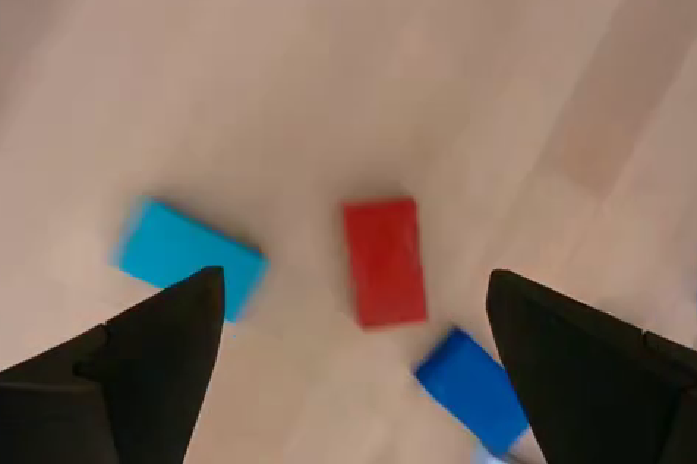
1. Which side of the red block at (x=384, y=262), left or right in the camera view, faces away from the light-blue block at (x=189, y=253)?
right
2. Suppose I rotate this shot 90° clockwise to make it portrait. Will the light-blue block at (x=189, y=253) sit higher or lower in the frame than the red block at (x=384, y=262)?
higher
